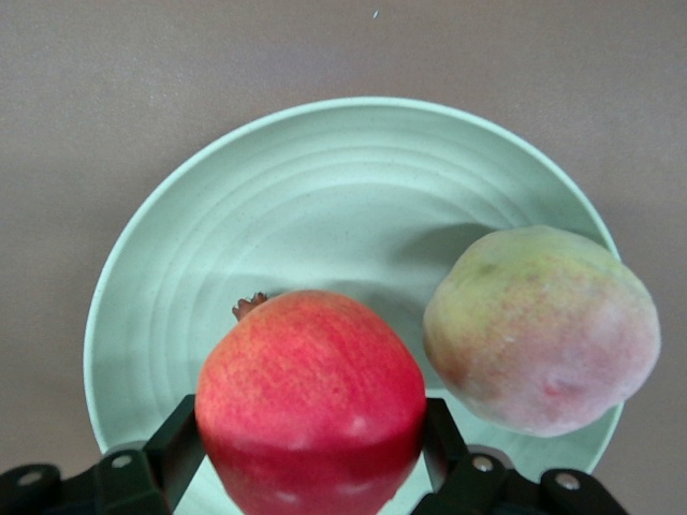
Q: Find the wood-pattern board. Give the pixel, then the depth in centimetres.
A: no wood-pattern board in view
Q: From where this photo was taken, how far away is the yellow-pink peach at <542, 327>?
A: 13.2 cm
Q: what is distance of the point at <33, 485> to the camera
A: 9.8 cm
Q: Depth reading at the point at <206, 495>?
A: 19.3 cm
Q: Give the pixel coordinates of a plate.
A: <323, 182>
